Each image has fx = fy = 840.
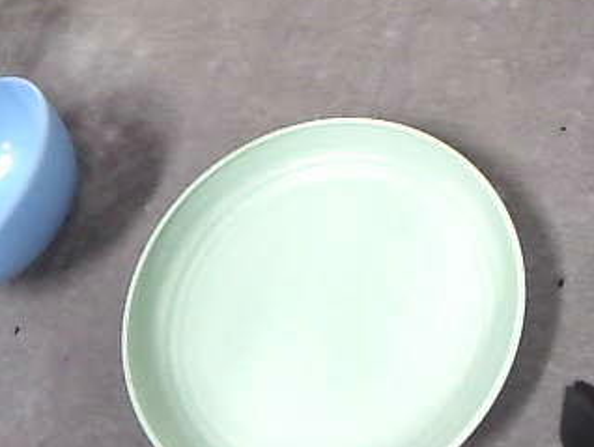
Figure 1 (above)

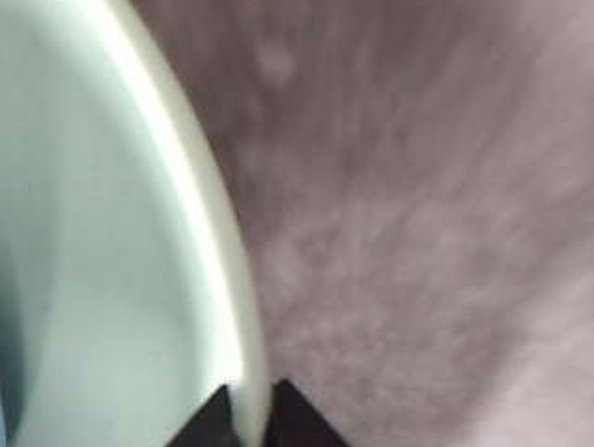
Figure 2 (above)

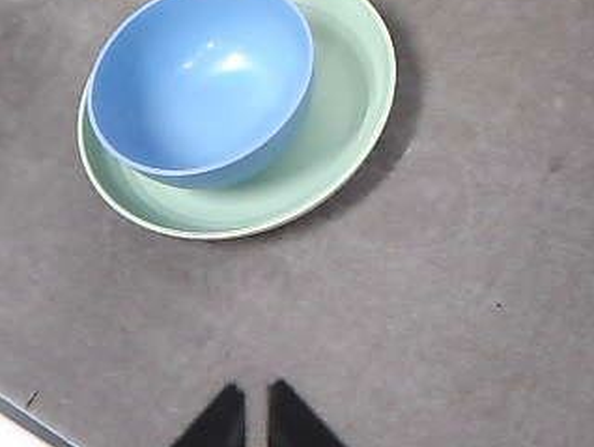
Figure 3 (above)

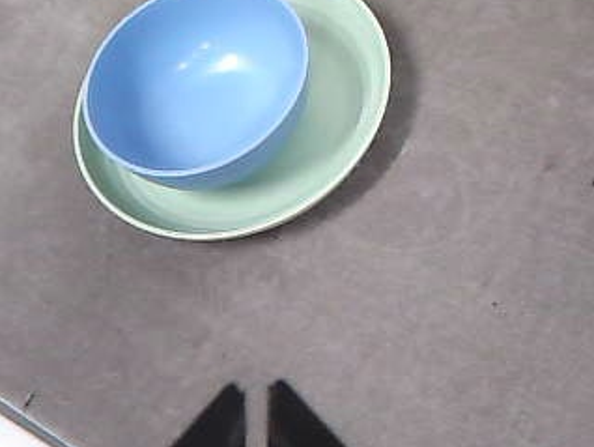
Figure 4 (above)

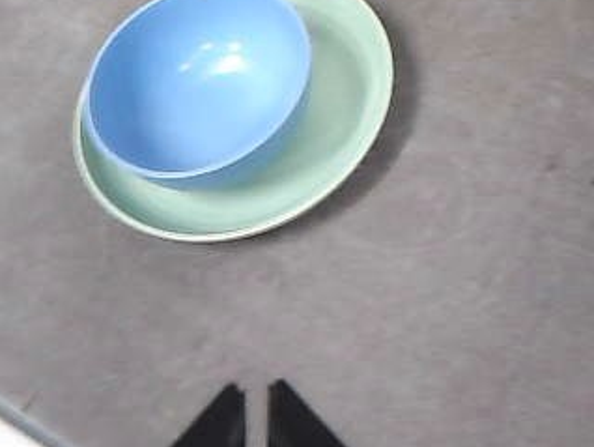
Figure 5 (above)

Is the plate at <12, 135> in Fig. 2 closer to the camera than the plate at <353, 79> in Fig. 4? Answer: Yes
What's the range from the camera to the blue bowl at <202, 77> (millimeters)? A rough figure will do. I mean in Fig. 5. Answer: 525 millimetres
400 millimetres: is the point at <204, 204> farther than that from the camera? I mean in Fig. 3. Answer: Yes
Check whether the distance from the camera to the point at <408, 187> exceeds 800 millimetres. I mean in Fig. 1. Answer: No
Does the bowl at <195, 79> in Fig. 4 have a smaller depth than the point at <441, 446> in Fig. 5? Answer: No
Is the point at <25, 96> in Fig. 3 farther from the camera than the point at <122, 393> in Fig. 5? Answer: Yes
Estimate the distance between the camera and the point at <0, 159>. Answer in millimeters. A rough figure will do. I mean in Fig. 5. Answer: 551 millimetres
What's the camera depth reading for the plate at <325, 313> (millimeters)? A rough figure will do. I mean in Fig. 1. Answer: 411 millimetres
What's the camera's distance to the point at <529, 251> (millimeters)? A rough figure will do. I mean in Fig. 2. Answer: 154 millimetres
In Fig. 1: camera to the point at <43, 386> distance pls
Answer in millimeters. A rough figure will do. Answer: 456 millimetres
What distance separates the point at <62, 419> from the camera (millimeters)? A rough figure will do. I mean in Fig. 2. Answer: 154 millimetres
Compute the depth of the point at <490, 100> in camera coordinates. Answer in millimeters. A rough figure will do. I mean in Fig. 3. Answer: 486 millimetres
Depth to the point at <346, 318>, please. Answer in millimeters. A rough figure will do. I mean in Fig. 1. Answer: 406 millimetres
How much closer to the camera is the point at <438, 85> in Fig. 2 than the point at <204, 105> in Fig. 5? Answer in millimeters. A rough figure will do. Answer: 363 millimetres
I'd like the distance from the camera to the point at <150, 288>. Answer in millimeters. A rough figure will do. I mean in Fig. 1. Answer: 432 millimetres
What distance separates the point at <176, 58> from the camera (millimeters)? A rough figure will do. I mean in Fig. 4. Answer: 522 millimetres
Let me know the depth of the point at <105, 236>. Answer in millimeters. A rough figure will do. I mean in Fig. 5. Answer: 505 millimetres
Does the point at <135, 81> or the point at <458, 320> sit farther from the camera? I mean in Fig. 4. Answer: The point at <135, 81>
